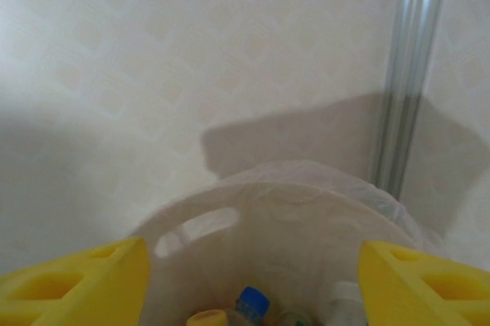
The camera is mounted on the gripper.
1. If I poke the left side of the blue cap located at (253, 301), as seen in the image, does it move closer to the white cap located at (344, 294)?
yes
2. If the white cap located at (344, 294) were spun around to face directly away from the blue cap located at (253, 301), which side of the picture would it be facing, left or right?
right
